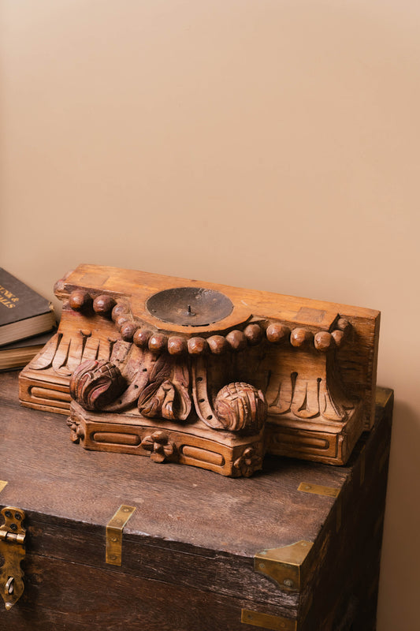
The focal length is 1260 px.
**the carved wooden ball ornament @ (96, 384), width
(Unit: m)**
0.06 m or so.

**Tell me the width of the brass corner bracket @ (284, 564) in the real world. (Unit: m)**
I'd put it at 0.05 m.

**Is the antique wooden candle holder the larger one, or is the round metal candle plate @ (189, 306)?**
bigger is the antique wooden candle holder

